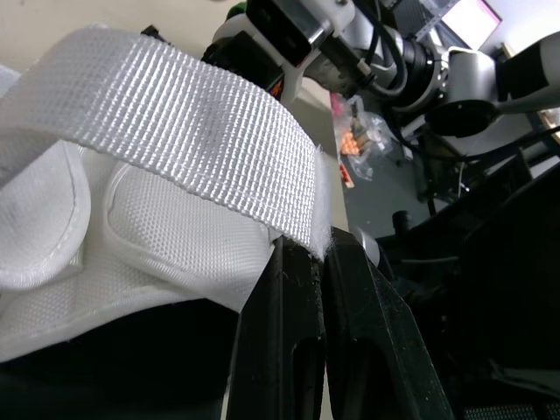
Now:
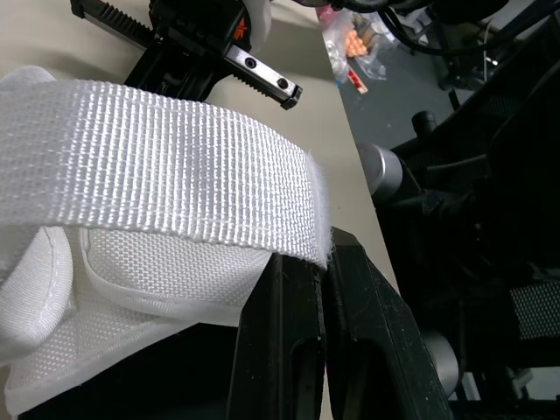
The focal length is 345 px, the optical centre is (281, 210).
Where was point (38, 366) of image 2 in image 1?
[30, 317]
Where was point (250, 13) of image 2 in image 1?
[285, 80]
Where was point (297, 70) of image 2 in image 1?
hidden
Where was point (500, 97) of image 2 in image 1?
[473, 213]
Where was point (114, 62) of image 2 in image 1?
hidden
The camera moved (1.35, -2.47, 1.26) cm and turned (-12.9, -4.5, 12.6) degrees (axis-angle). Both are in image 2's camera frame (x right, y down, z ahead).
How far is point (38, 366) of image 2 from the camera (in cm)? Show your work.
Same point in image 1: (30, 317)
Lens distortion: small
Without the rotation = (30, 317) rotated by (12.9, 4.5, -12.6) degrees = (99, 277)
Disparity in y = 277 - 366 = -89 px
Pixels from centre = 277 - 210 = 67 px
Depth = (focal length * move down - pixels from centre * move ahead) / disparity = (345 * (-2.47) - 67 * 1.26) / (-89) = (-852.15 - 84.42) / (-89) = -936.57 / (-89) = 10.5 cm
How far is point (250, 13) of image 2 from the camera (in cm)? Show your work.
Same point in image 1: (285, 80)
Lens distortion: small
Without the rotation = (285, 80) rotated by (12.9, 4.5, -12.6) degrees = (273, -19)
Disparity in y = -19 - 13 = -32 px
Pixels from centre = -19 - 210 = -229 px
Depth = (focal length * move down - pixels from centre * move ahead) / disparity = (345 * (-2.47) - (-229) * 1.26) / (-32) = (-852.15 - (-288.54)) / (-32) = -563.61 / (-32) = 17.6 cm
